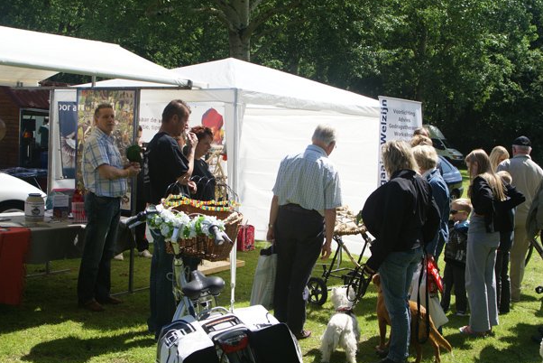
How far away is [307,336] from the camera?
17.8 feet

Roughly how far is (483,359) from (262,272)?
76.0 inches

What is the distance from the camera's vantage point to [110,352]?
16.1 feet

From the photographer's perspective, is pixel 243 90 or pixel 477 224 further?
pixel 243 90

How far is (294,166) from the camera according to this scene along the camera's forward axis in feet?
16.4

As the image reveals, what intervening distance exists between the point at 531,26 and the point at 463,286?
2881cm

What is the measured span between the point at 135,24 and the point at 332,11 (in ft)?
16.1

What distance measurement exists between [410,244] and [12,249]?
3.30 metres

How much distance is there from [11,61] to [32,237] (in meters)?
1.49

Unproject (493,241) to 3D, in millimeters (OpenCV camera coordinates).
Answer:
(1928, 520, 5560)

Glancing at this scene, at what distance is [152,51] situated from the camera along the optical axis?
2431 cm

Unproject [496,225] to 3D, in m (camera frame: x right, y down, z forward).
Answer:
(1.98, 0.38, 5.63)

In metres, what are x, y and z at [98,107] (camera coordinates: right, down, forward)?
(-1.54, -0.65, 5.72)

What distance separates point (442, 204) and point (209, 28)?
1439 centimetres

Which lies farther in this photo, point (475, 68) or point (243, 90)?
point (475, 68)

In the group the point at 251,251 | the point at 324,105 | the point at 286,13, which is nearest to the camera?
the point at 324,105

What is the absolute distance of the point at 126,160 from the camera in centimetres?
644

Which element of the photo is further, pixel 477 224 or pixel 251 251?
pixel 251 251

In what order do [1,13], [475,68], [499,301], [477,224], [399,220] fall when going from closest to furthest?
[399,220] < [477,224] < [499,301] < [1,13] < [475,68]

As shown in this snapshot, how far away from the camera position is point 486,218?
215 inches

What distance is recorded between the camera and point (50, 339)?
517 centimetres

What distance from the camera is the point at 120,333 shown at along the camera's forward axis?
5.35 meters

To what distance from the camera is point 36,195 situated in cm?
615
